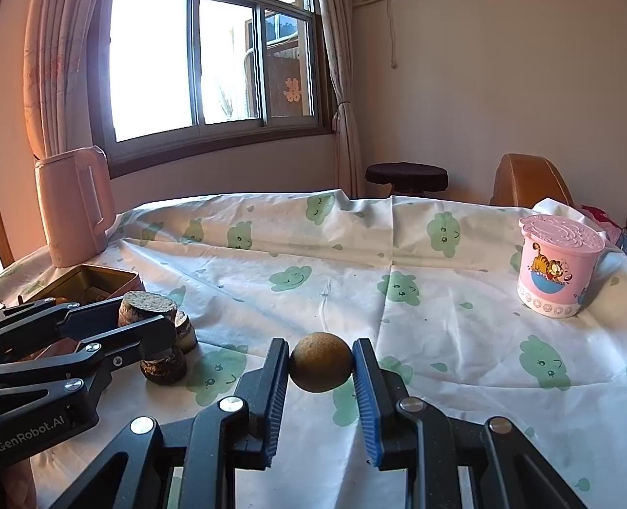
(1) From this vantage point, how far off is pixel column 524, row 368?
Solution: 18.1 cm
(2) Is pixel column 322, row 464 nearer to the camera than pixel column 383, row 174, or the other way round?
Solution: Pixel column 322, row 464
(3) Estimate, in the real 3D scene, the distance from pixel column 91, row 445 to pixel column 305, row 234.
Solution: 34.6 cm
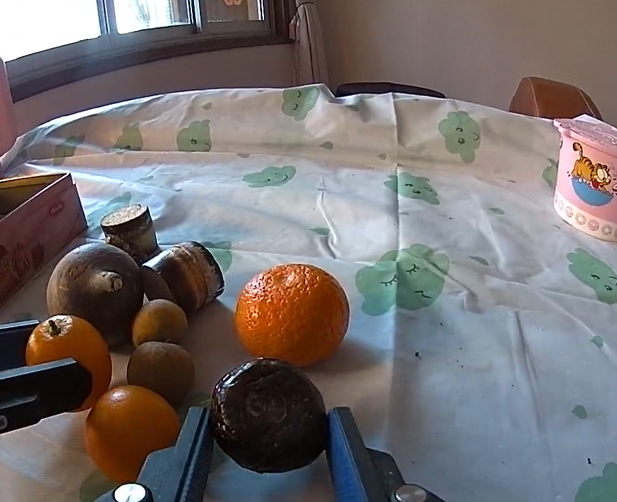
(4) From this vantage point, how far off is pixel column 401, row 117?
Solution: 39.5 cm
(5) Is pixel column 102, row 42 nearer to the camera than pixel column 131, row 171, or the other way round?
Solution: Pixel column 131, row 171
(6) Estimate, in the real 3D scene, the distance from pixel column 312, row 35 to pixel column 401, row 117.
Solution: 208.4 cm
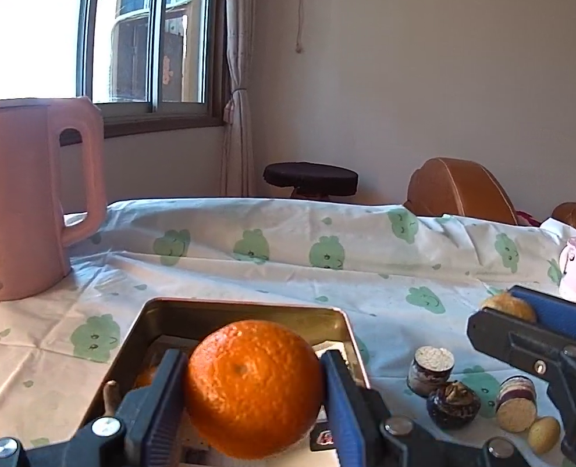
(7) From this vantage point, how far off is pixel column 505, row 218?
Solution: 121.8 cm
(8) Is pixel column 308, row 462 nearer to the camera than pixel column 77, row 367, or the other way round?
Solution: Pixel column 308, row 462
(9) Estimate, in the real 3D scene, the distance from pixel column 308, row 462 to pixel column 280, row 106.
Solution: 257.2 cm
